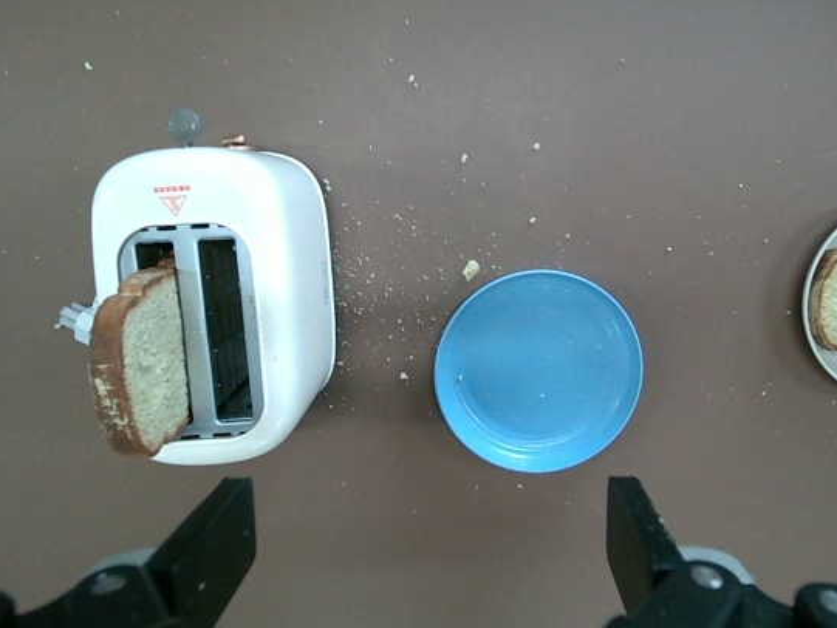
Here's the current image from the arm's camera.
1. Tell me the gap between the fingertips and the blue plate at (537, 370). I need it in inches. Roughly is fine.
17
2. How far to go forward till I'm level with the white toaster at (286, 243) (inches)? Roughly is fine.
10
3. Estimate the vertical offset, in the gripper frame, from the end-effector axis to the white toaster at (286, 243). I need it in inches. Roughly is fine.
up 2
4. Based on this wrist cam shot, is the white toaster at (286, 243) left of where the TCP is now? True or false?
true
